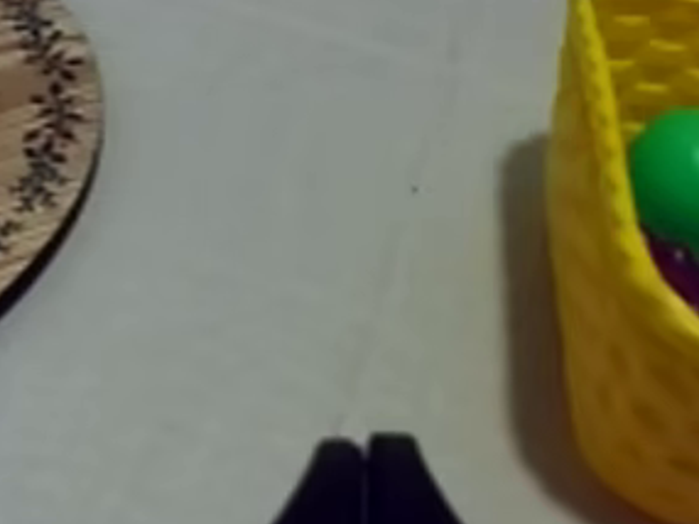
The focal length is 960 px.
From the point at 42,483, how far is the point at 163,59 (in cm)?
21.6

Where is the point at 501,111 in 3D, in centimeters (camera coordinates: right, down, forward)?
(7.1, -7.1, 44.1)

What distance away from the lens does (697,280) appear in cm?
30.5

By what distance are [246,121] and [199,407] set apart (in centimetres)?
14.6

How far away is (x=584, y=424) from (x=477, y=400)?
39 millimetres

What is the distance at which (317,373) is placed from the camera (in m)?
0.321

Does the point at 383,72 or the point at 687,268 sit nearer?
the point at 687,268

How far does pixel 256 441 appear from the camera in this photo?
29.9cm

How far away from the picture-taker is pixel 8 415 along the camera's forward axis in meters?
0.286

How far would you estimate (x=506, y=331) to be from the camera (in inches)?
13.80

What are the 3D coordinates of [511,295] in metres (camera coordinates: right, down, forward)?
(0.062, 0.013, 0.363)

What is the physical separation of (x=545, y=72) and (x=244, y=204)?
18.9 centimetres

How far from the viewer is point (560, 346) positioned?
350 mm

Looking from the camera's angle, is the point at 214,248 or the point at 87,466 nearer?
the point at 87,466

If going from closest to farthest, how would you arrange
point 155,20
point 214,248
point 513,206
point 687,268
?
point 687,268, point 214,248, point 513,206, point 155,20

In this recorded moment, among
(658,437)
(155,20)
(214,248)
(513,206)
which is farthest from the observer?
(155,20)

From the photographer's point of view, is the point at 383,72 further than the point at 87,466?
Yes

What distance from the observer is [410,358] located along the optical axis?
333mm

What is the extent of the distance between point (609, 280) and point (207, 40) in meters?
0.245

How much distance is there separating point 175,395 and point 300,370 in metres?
0.044

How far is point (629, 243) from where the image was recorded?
0.253 meters

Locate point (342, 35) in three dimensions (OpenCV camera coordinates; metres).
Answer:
(-0.004, -0.111, 0.459)

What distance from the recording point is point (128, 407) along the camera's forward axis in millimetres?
297
